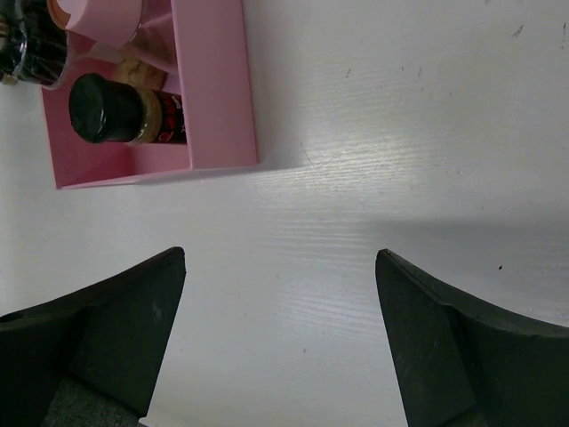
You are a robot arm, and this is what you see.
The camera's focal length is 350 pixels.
(1) Any idea how far the surface at x=222, y=392 is from the surface at x=548, y=305?
Solution: Just about 27.8 cm.
(2) Say how far the surface at x=80, y=350 is from the surface at x=293, y=335.
Solution: I'd say 22.0 cm.
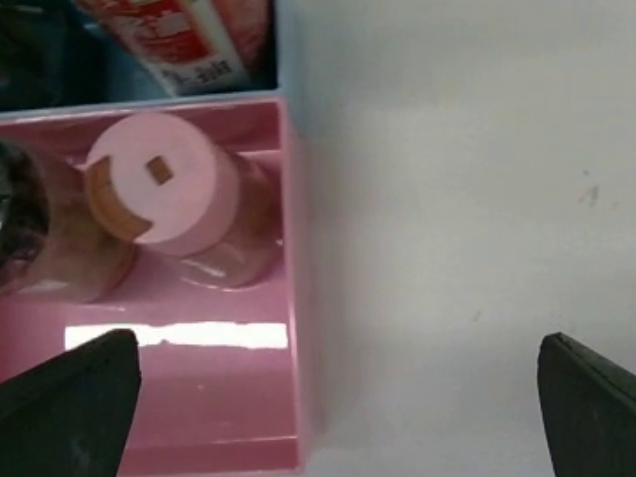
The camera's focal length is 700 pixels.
(3) Any idea how far the surface at x=163, y=313 is from the surface at x=424, y=154?
Solution: Just about 15.2 cm.
(4) Say how far the surface at x=343, y=387 is from the surface at x=299, y=64.
Solution: I'd say 16.1 cm.
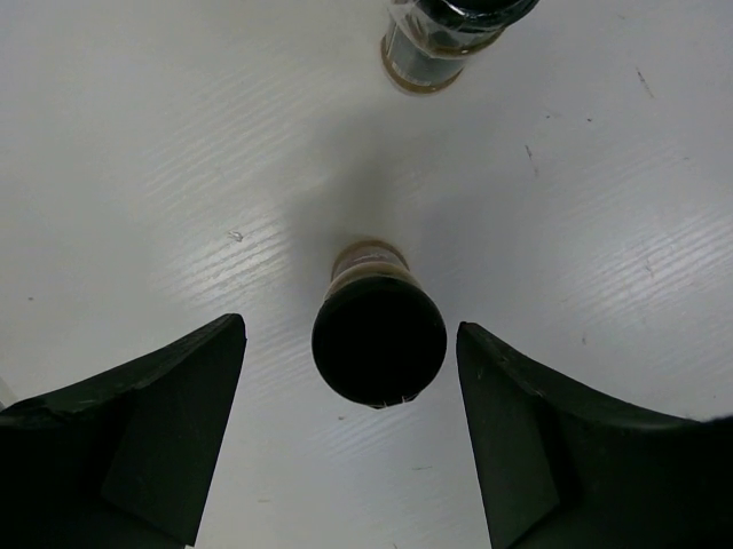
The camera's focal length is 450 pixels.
(5) Any idea how far the surface at x=424, y=40 is from the surface at x=296, y=533?
Solution: Just about 26.9 cm.
(6) Say how far the surface at x=184, y=116 is from the surface at x=467, y=168.
Solution: I'd say 14.1 cm.
